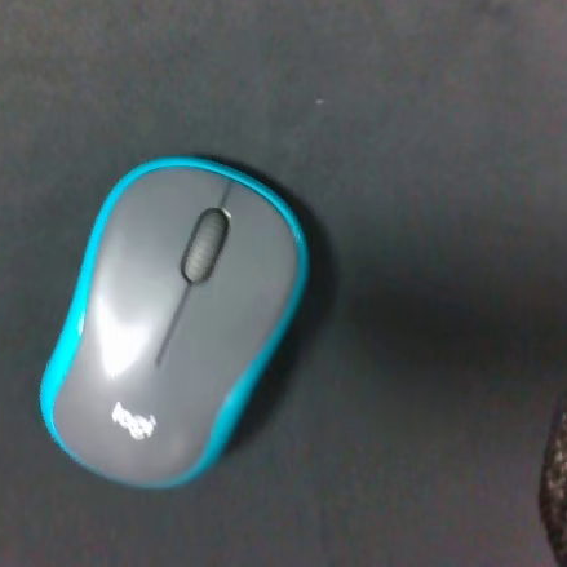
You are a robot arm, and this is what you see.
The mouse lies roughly 8.7 centimetres from the fingertips.
